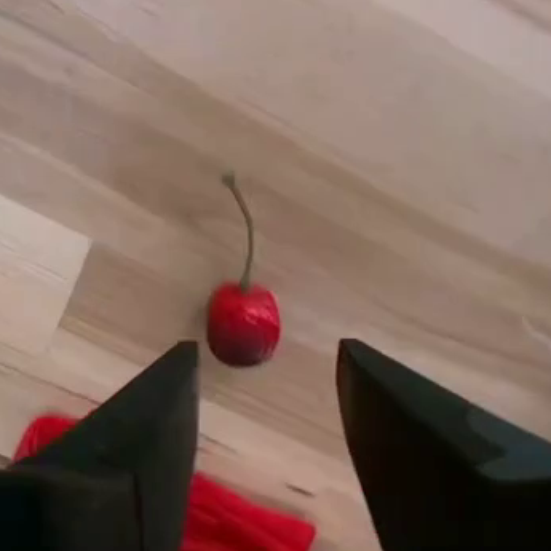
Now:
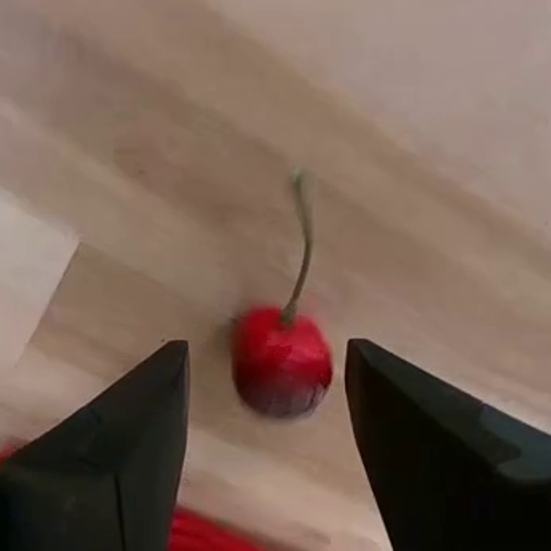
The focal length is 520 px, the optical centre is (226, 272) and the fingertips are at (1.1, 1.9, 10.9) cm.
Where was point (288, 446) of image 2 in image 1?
[258, 397]
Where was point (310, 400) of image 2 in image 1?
[265, 351]
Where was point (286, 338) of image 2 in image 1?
[244, 302]
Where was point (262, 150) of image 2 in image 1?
[215, 163]
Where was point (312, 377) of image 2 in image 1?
[266, 333]
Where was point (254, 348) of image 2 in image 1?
[221, 313]
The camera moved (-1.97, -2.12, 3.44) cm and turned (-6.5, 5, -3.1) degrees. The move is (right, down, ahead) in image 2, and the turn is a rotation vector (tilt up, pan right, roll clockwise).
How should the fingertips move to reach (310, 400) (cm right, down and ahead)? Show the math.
Match in image 1: (265, 351)
Lens distortion: small
Corrected for the turn = (265, 351) rotated by (6.5, -5, 3.1) degrees = (217, 292)
Disparity in y = 292 - 400 = -108 px
Pixels from centre = 292 - 272 = 20 px
Depth = (focal length × move down - pixels from centre × move ahead) / disparity = (520 × (-2.12) - 20 × 3.44) / (-108) = (-1102.4 - 68.8) / (-108) = -1171.2 / (-108) = 10.8 cm
Right of the camera = (x - centre x) × depth / focal length = (310 - 226) × 10.8 / 520 = 1.7 cm
Down from the camera = (y - centre y) × depth / focal length = (400 - 272) × 10.8 / 520 = 2.7 cm
Offset = (right, down, depth) - fingertips = (1.7, 2.7, 10.8) - (1.1, 1.9, 10.9) = (0.6, 0.8, -0.1) cm
If I closed now, would that point be between the fingertips? yes
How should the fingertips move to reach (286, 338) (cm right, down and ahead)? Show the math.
Match in image 1: (244, 302)
Lens distortion: small
Corrected for the turn = (244, 302) rotated by (6.5, -5, 3.1) degrees = (199, 243)
Disparity in y = 243 - 338 = -95 px
Pixels from centre = 243 - 272 = -29 px
Depth = (focal length × move down - pixels from centre × move ahead) / disparity = (520 × (-2.12) - (-29) × 3.44) / (-95) = (-1102.4 - (-99.76)) / (-95) = -1002.64 / (-95) = 10.6 cm
Right of the camera = (x - centre x) × depth / focal length = (286 - 226) × 10.6 / 520 = 1.2 cm
Down from the camera = (y - centre y) × depth / focal length = (338 - 272) × 10.6 / 520 = 1.3 cm
Offset = (right, down, depth) - fingertips = (1.2, 1.3, 10.6) - (1.1, 1.9, 10.9) = (0.1, -0.6, -0.3) cm
If I closed now, would that point be between the fingertips? yes
